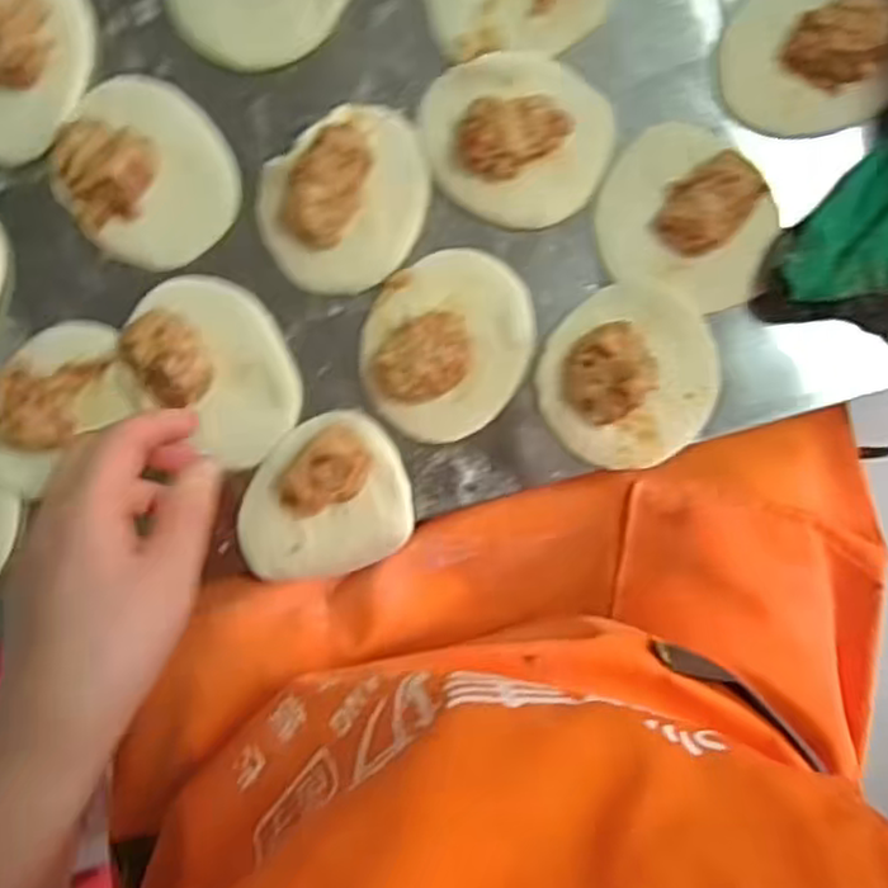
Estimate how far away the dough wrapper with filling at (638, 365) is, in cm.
43.0
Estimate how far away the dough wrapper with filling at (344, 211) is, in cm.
43.3
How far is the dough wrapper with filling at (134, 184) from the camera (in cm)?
43.4
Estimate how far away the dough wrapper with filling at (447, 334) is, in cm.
43.2
